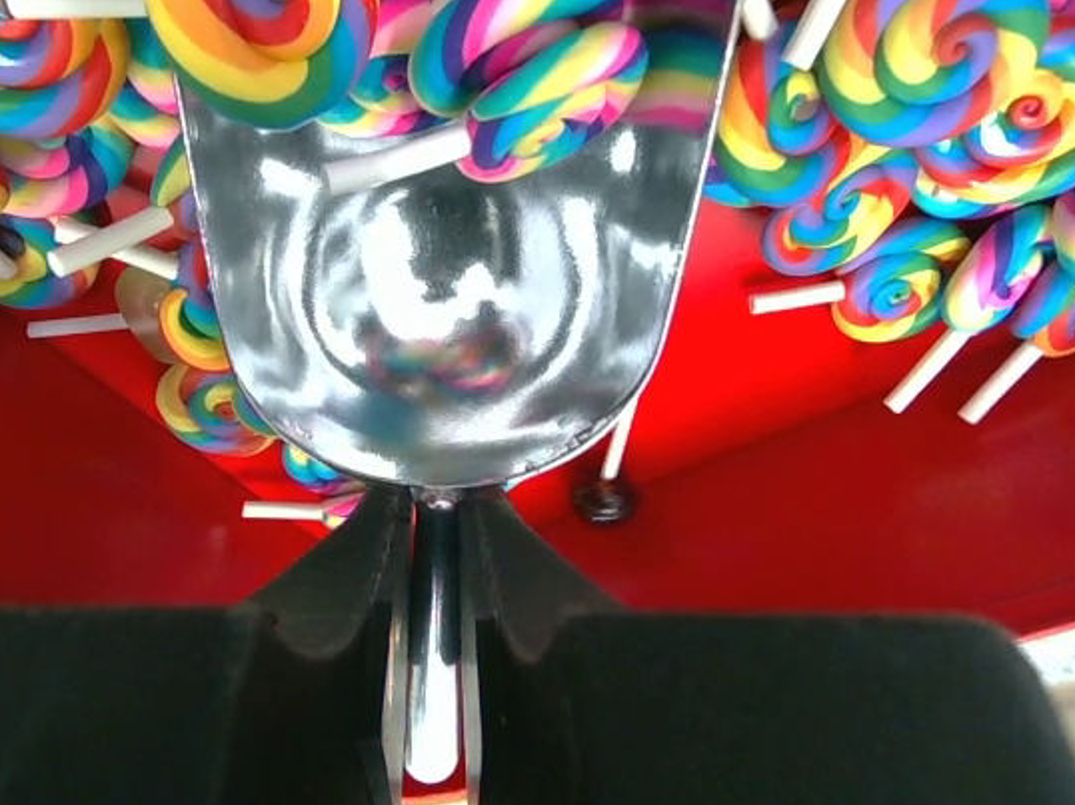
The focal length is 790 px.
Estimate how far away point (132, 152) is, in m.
0.119
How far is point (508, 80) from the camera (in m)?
0.090
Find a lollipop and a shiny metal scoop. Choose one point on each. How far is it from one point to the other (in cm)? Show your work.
Lollipop: pixel (1048, 320), depth ≈ 14.1 cm
Shiny metal scoop: pixel (442, 330), depth ≈ 10.3 cm
Offset across the image ≈ 11.0 cm
Depth offset = 14.1 − 10.3 = 3.8 cm
Distance = √(offset across the image² + depth offset²) = √(11.0² + 3.8²) = 11.6 cm
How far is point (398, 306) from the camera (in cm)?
10.2
